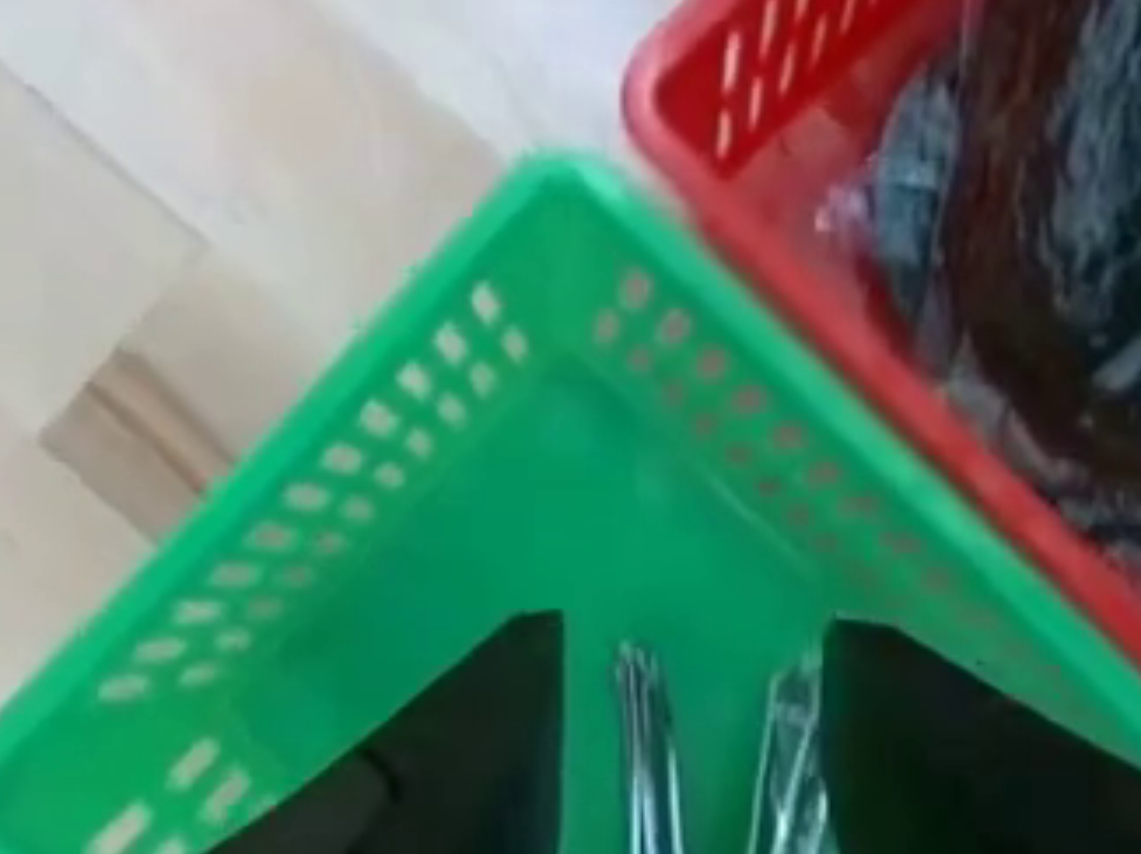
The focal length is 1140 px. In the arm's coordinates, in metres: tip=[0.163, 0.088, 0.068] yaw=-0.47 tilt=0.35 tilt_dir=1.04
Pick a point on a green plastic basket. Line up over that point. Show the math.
Green plastic basket: at (572, 449)
Spot straight below the gripper: (642, 565)
Offset right in the image ≈ -0.012 m
Offset up in the image ≈ 0.020 m
Image right, in the arm's axes = (cos(yaw), sin(yaw)) = (cos(-0.47), sin(-0.47)) = (0.892, -0.453)
Image up, in the arm's axes = (-sin(yaw), cos(yaw)) = (0.453, 0.892)
Move = offset right × image right + offset up × image up = -0.012 × (0.892, -0.453) + 0.020 × (0.453, 0.892) = (-0.002, 0.023) m
Goal = tip + move = (0.163, 0.088) + (-0.002, 0.023) = (0.161, 0.111) m
Distance to move = √((-0.002)² + 0.023²) = 0.023 m
Lined up to begin with (within 0.02 m)? 0.023 ≥ 0.02, so no
